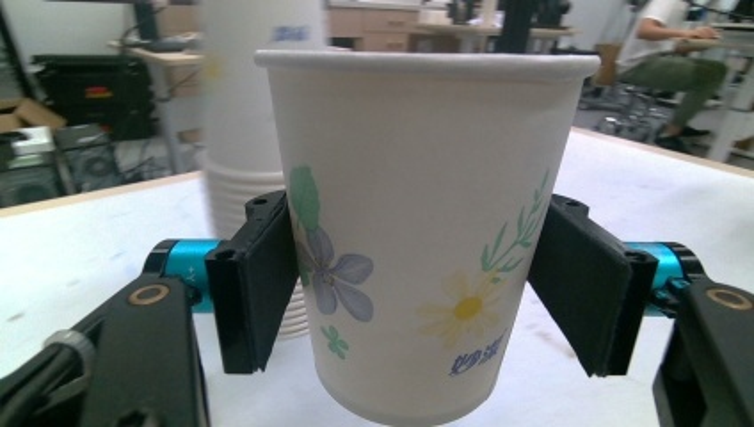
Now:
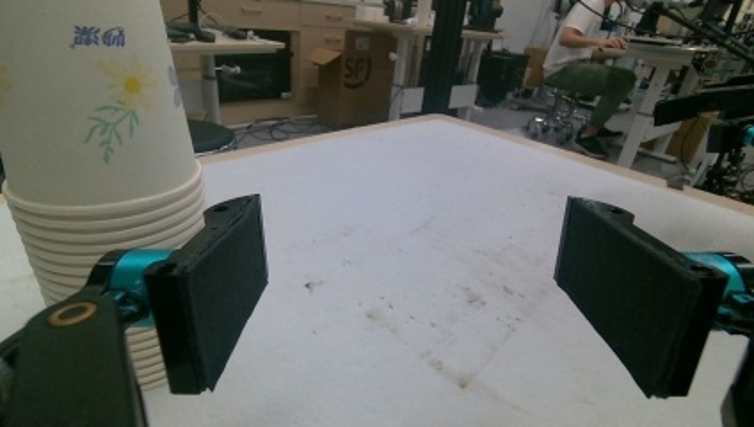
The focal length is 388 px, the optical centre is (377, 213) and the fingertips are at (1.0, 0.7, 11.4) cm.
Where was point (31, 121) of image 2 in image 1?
[235, 102]
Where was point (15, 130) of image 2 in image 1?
[222, 110]
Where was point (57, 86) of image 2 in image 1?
[259, 74]
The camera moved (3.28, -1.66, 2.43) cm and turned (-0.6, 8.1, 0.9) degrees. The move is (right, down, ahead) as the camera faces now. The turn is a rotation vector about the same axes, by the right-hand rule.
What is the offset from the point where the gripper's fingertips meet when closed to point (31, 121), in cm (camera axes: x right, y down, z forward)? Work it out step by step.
Match in image 1: (235, 102)
Lens distortion: small
With the camera's turn undone = (235, 102) rotated by (0.6, -8.1, -0.9) degrees = (166, 93)
Parallax in x = 166 - 31 = 135 px
Pixels from centre = 166 - 377 = -211 px
Depth = (focal length * move right - pixels from centre * move ahead) / parallax = (388 * 3.28 - (-211) * 2.43) / 135 = (1272.64 - (-512.73)) / 135 = 1785.37 / 135 = 13.2 cm
Right of the camera = (x - centre x) * depth / focal length = (31 - 377) * 13.2 / 388 = -11.8 cm
Down from the camera = (y - centre y) * depth / focal length = (121 - 213) * 13.2 / 388 = -3.1 cm
Offset = (right, down, depth) - fingertips = (-11.8, -3.1, 13.2) - (1.0, 0.7, 11.4) = (-12.8, -3.8, 1.8) cm
Would closing now pinch that exact spot? no
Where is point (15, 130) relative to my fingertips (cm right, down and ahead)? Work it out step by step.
Match in image 1: (222, 110)
Lens distortion: small
With the camera's turn undone = (222, 110) rotated by (0.6, -8.1, -0.9) degrees = (152, 101)
Parallax in x = 152 - 15 = 137 px
Pixels from centre = 152 - 377 = -225 px
Depth = (focal length * move right - pixels from centre * move ahead) / parallax = (388 * 3.28 - (-225) * 2.43) / 137 = (1272.64 - (-546.75)) / 137 = 1819.39 / 137 = 13.3 cm
Right of the camera: about -12.6 cm
Down from the camera: about -2.9 cm
Offset = (right, down, depth) - fingertips = (-12.6, -2.9, 13.3) - (1.0, 0.7, 11.4) = (-13.6, -3.6, 1.9) cm
Would closing now pinch that exact spot? no
